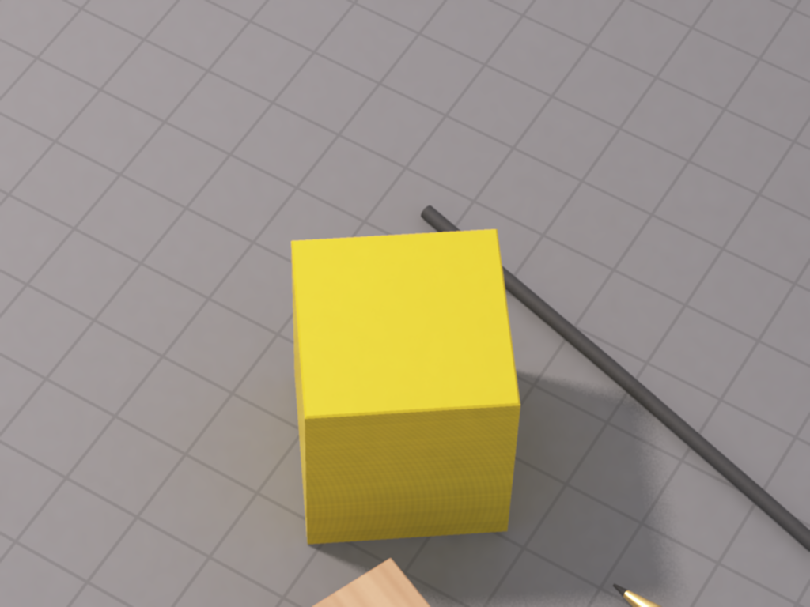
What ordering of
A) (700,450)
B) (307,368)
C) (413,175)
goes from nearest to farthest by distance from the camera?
1. (307,368)
2. (700,450)
3. (413,175)

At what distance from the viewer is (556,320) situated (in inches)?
30.46

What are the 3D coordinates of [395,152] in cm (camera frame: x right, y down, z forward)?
(-0.3, -4.6, 81.3)

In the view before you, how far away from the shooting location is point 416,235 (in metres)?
0.713

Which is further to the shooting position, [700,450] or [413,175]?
[413,175]

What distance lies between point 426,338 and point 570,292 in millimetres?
101

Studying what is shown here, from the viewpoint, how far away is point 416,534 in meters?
0.734

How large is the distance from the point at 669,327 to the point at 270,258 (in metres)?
0.120

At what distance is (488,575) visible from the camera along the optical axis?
730mm

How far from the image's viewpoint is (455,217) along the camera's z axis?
2.624 ft

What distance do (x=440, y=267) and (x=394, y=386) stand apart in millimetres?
40

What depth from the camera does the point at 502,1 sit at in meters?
0.849

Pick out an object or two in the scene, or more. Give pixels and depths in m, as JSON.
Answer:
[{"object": "block", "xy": [403, 386], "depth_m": 0.686}]

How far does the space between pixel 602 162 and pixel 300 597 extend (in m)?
0.176

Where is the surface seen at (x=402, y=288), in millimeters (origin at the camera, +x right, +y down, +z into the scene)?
(-1, -4, 703)

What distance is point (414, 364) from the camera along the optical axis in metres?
0.690

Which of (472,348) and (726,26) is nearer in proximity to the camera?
(472,348)

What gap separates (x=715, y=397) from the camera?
76.5 cm
